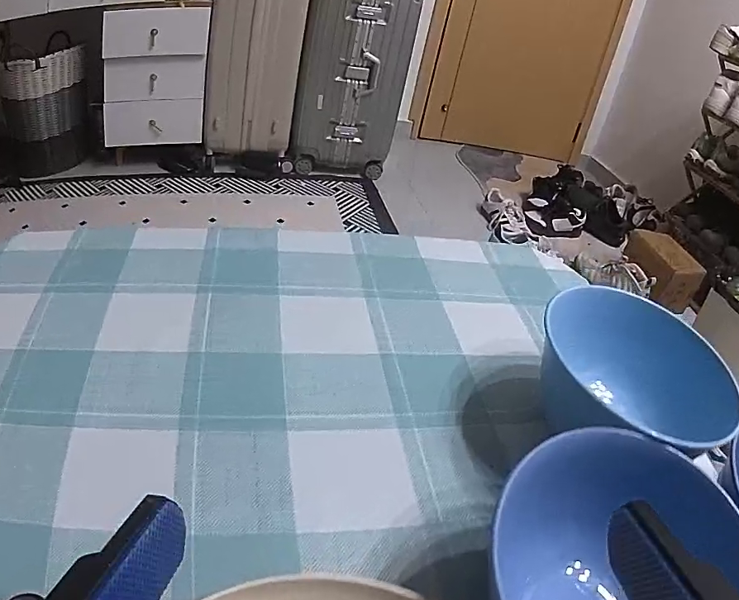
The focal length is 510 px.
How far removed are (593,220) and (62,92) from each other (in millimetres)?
2344

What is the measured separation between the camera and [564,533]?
300 millimetres

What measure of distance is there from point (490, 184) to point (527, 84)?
2.518 feet

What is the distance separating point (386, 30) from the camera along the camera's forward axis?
1738mm

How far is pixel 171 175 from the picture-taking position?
1.901 meters

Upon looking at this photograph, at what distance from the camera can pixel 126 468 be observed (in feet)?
1.077

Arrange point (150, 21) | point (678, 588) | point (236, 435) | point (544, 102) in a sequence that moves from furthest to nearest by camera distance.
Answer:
point (544, 102)
point (150, 21)
point (236, 435)
point (678, 588)

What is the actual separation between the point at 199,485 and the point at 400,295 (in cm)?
31.0

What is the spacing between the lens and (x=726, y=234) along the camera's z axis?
1709mm

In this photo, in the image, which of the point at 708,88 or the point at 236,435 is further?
the point at 708,88

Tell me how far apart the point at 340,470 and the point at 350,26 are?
1.779m

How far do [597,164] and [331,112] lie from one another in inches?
71.14

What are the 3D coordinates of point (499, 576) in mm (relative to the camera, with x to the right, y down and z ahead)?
(61, 130, 208)

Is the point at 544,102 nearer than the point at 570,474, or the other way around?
the point at 570,474

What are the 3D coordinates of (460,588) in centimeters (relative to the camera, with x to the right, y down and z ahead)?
(6.1, 19.4, 29.8)

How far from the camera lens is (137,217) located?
1.633 meters

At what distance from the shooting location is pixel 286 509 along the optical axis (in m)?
0.330

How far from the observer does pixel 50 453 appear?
1.054 ft

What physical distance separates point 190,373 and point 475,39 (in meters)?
2.558

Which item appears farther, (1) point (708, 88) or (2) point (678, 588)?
(1) point (708, 88)

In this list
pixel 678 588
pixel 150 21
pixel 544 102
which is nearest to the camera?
pixel 678 588

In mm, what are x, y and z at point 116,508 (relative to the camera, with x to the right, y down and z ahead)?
(-179, 141, 301)

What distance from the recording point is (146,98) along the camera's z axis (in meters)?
1.755
